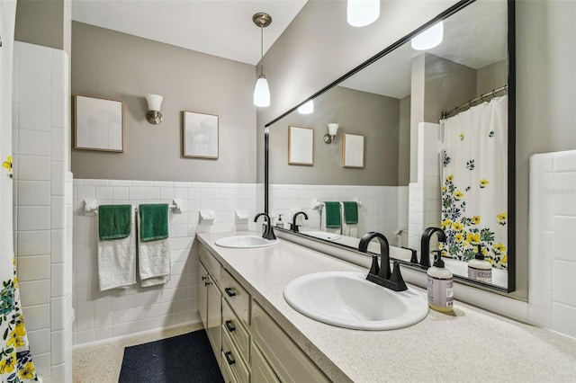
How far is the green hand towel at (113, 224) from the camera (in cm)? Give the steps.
Edge pixels: (114, 204), (114, 240)
Physical span ≈ 26.8 cm
Span in the image = 240 - 204 = 36 px
Focal length ≈ 260 px
Depth = focal length × physical span / span in the image = 260 × 26.8 / 36 = 193.6 cm
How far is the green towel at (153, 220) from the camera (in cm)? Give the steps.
Edge pixels: (153, 203), (153, 241)
Physical span ≈ 30.0 cm
Span in the image = 241 - 203 = 38 px
Depth = focal length × physical span / span in the image = 260 × 30.0 / 38 = 205.3 cm
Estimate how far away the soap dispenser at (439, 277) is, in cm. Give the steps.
Edge pixels: (439, 250), (440, 312)
Physical span ≈ 18.3 cm
Span in the image = √((440 - 439)² + (312 - 250)²) = 62 px
Depth = focal length × physical span / span in the image = 260 × 18.3 / 62 = 76.7 cm
